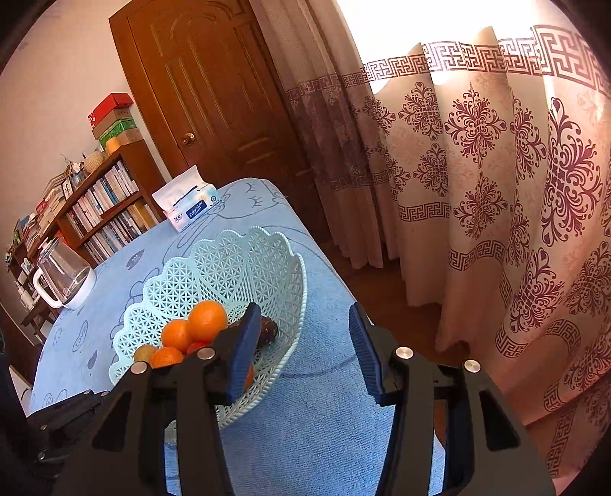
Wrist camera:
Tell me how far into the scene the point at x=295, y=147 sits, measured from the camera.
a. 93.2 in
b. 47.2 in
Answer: b
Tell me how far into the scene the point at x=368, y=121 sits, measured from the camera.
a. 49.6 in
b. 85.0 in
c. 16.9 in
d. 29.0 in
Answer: d
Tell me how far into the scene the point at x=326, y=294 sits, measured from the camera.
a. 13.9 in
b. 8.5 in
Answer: b
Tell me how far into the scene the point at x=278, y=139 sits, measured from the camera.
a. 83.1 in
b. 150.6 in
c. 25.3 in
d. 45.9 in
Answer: d
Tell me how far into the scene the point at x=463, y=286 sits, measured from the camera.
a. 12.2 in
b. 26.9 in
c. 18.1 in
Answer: c
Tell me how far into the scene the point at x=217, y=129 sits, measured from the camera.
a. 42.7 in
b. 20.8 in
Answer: a
